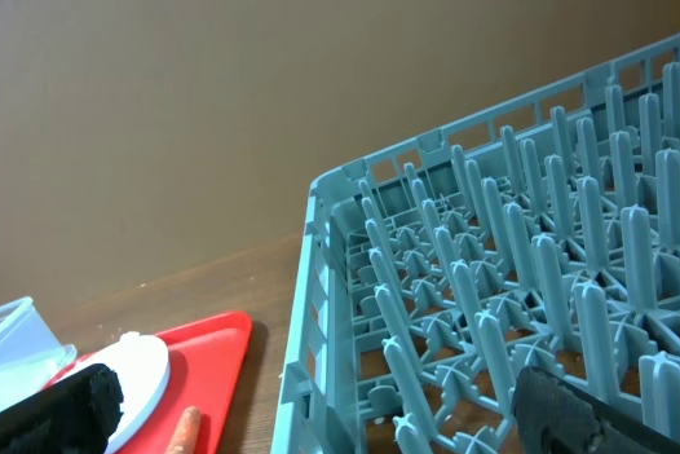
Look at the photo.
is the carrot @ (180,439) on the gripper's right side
No.
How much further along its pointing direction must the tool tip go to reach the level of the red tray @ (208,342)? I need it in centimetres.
31.4 centimetres in the pointing direction.
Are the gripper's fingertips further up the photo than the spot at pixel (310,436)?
Yes.
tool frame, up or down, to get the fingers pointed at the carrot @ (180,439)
In the end effector's frame, pointing straight at the carrot @ (180,439) requires the gripper to move down.
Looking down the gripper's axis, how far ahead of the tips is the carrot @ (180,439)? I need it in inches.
6.5 inches more.
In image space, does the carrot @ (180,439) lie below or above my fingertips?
The carrot @ (180,439) appears below the fingertips in the image.
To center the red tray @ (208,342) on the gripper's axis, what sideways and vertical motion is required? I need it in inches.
It's 4.9 inches to the left and 9.6 inches down.
